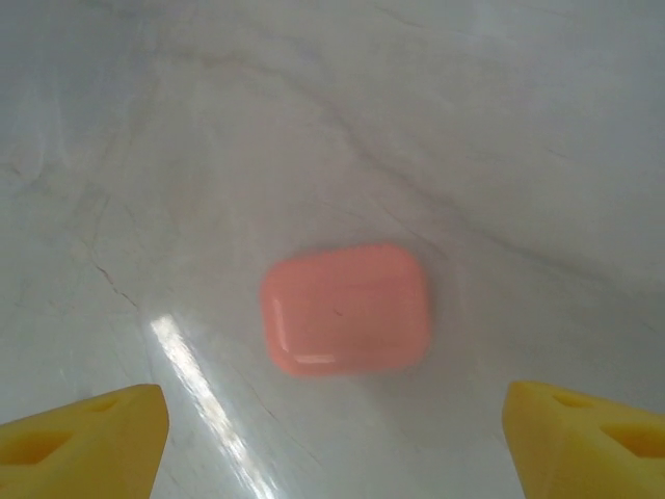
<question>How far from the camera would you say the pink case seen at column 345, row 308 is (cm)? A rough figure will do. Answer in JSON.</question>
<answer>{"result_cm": 14}</answer>
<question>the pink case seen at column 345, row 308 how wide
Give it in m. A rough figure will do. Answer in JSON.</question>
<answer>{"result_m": 0.06}</answer>
